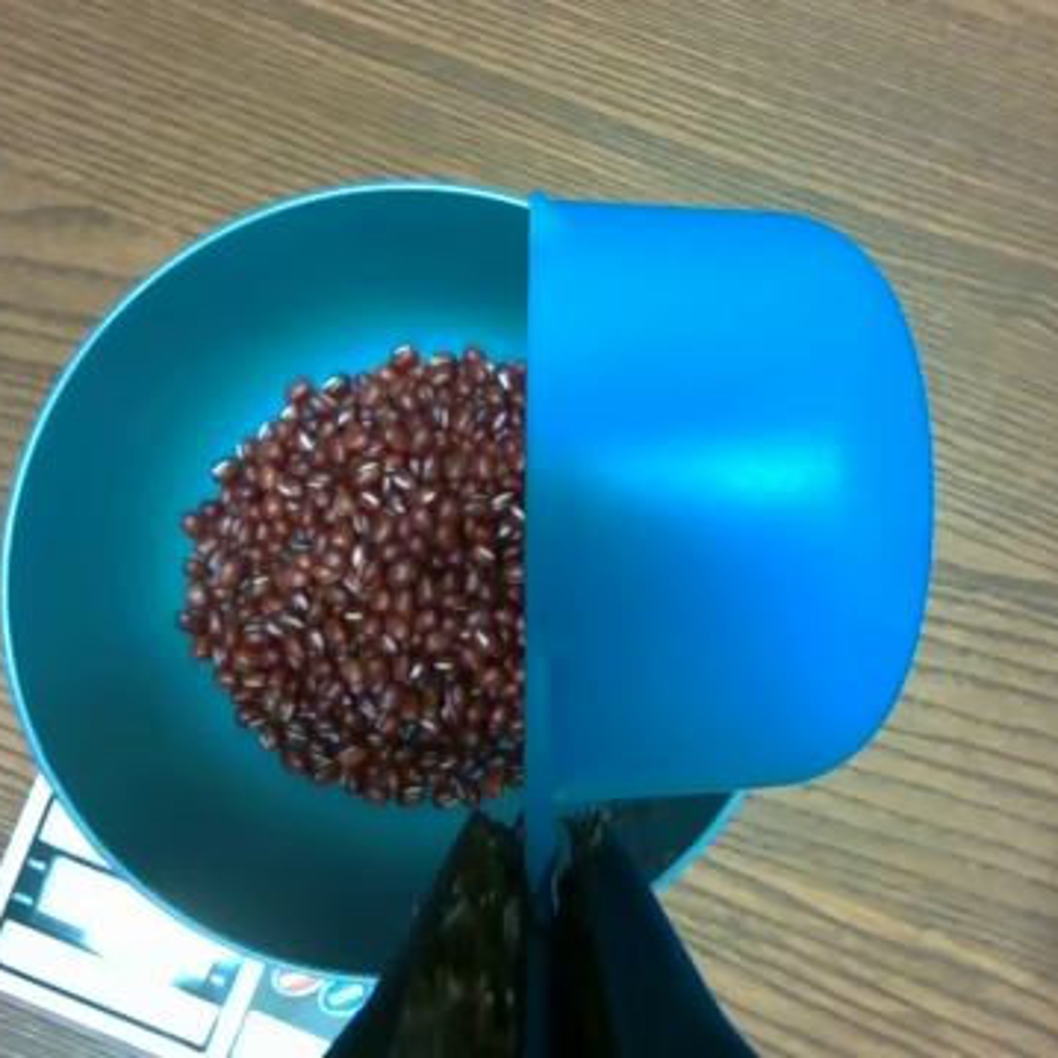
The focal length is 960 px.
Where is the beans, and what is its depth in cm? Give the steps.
Location: (372, 590)
Edges: (349, 790), (353, 375)
Apparent size = √((353 − 349)² + (790 − 375)²) = 415 px
Real size ≈ 11.0 cm
Depth = focal length × real size / apparent size = 960 × 11.0 / 415 = 25.4 cm
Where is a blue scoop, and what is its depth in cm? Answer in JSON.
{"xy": [723, 499], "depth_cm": 9.4}
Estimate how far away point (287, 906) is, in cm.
20.7
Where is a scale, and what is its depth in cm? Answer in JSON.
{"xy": [78, 918], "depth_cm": 26.8}
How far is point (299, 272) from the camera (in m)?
0.226
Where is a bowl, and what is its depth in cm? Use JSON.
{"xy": [107, 440], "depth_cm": 21.9}
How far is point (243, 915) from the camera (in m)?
0.197
